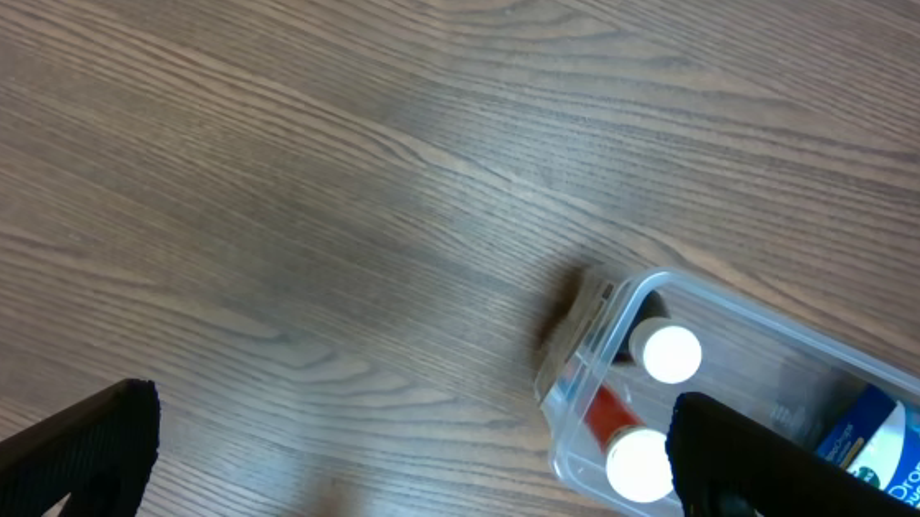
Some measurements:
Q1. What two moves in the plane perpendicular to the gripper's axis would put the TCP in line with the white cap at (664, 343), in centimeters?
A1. 12.5 cm to the right and 9.8 cm down.

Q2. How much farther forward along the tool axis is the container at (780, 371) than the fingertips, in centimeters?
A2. Approximately 22.9 cm.

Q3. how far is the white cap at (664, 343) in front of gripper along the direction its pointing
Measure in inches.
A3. Approximately 5.6 in.

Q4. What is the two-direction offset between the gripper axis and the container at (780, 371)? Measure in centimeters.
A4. 26.8 cm to the right and 19.5 cm down.

